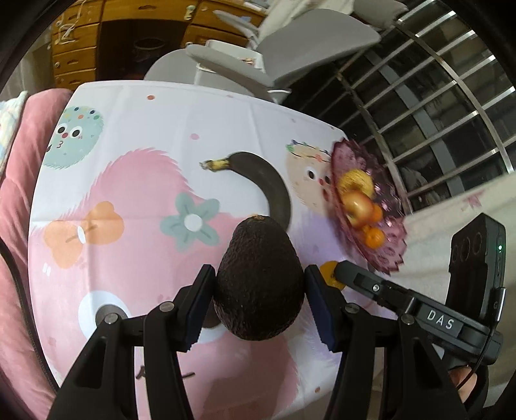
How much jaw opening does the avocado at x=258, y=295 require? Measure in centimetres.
I'd put it at 5.0 cm.
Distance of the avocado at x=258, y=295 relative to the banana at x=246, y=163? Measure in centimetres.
Close to 20.4 cm.
